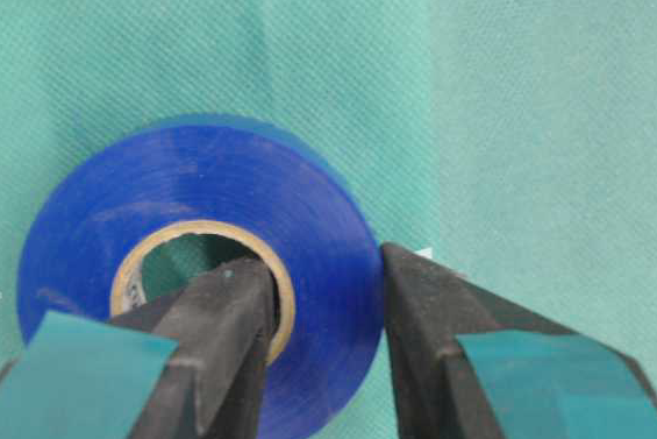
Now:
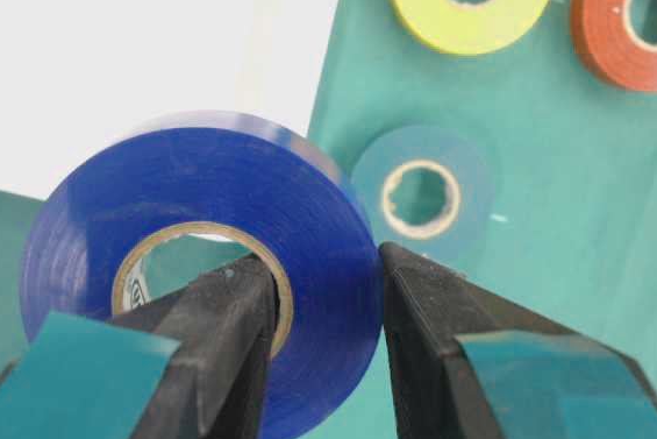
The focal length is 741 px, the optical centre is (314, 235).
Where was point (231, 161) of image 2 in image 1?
moved
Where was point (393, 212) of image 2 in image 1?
out of view
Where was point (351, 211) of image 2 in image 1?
moved
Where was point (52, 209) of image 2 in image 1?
moved
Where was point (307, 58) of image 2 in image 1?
out of view
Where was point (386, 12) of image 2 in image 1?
out of view
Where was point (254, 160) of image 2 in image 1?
moved
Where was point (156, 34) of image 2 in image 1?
out of view
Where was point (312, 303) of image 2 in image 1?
moved
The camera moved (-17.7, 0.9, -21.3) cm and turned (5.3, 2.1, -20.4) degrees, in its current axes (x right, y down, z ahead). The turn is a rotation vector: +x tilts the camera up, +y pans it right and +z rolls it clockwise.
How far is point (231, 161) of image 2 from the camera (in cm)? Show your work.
Match in image 1: it moved, so can't triangulate
Estimated depth ≈ 14.0 cm
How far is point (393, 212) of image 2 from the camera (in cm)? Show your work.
Match in image 1: out of view, so can't triangulate
Estimated depth ≈ 37.4 cm
